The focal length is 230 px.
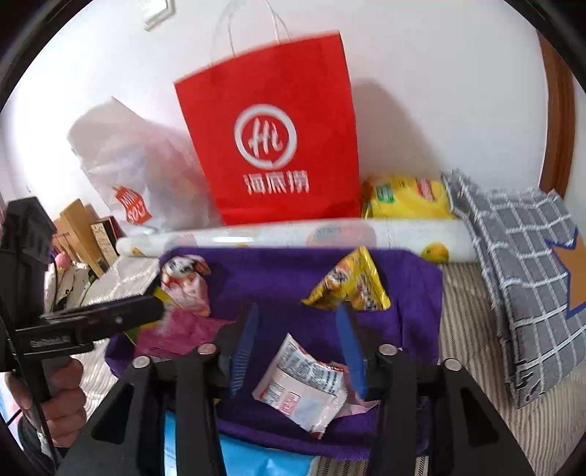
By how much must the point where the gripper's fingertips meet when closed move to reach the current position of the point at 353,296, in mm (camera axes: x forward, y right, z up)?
(70, 50, -6)

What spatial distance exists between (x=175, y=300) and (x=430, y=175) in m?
0.450

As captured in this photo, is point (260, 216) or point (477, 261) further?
point (260, 216)

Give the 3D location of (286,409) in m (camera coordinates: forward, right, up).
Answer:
(0.142, -0.009, -0.123)

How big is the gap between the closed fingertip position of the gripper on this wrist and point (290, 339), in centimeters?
6.2

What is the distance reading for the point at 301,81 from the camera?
0.192 metres

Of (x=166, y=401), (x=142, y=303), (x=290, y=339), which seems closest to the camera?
(x=166, y=401)

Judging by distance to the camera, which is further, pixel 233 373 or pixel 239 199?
pixel 239 199

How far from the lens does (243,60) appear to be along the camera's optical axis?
18.4cm

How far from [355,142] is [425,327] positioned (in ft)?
0.668

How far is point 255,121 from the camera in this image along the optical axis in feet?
0.781

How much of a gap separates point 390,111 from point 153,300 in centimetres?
40.1

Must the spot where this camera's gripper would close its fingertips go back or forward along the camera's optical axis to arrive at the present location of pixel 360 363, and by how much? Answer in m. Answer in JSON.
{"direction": "back", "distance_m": 0.061}

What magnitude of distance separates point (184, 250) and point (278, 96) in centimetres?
24.5

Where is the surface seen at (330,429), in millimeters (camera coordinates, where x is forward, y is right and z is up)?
(136, 26, -143)

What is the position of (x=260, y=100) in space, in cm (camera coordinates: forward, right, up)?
(21.9, -4.3, 17.3)

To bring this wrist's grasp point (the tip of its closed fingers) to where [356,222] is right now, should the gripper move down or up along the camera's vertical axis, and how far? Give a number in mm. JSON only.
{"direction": "up", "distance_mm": 71}

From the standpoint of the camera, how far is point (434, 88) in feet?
0.806

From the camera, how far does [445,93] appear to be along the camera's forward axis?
0.245 meters

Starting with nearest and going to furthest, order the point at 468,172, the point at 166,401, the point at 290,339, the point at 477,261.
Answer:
1. the point at 166,401
2. the point at 290,339
3. the point at 477,261
4. the point at 468,172

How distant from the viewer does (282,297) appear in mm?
251

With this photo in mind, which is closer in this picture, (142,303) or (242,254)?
(142,303)

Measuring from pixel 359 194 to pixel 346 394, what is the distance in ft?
0.757

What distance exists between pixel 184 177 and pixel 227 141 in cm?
12.5

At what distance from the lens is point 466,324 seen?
181 millimetres

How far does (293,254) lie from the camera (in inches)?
10.53

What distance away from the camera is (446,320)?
193 mm
